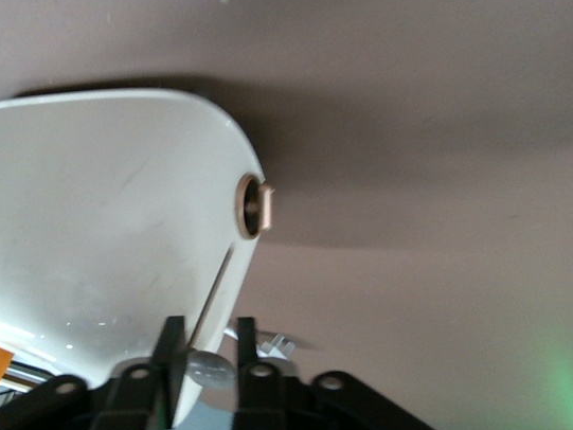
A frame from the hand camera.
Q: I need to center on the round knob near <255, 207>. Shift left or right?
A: right
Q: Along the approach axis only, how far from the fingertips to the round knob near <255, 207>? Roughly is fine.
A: 9 centimetres
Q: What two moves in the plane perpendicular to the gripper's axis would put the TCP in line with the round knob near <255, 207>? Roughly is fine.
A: 2 centimetres right, then 3 centimetres up
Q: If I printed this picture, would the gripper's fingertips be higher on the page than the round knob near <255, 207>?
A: no
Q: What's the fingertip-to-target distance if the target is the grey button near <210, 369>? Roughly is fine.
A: 3 centimetres
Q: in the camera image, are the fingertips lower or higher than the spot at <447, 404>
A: higher
